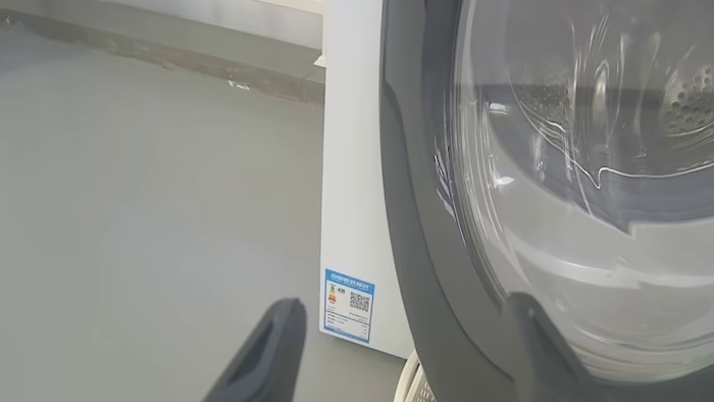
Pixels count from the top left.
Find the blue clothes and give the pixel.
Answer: Blue clothes not found.
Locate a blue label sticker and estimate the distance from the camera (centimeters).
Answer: column 348, row 306, 63 cm
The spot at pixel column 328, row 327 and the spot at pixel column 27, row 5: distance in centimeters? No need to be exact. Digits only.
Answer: 128
